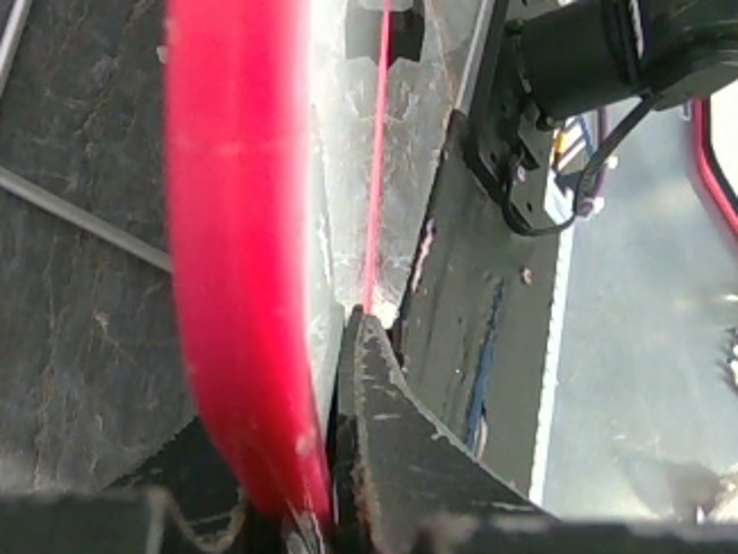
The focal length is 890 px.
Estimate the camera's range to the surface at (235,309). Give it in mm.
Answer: 68 mm
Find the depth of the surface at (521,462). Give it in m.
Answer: 0.437 m
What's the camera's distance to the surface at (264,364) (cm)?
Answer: 7.1 cm
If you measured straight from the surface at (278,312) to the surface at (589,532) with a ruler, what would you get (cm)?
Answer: 3.5 cm
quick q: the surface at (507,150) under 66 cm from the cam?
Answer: yes
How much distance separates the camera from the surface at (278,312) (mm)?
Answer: 69 mm
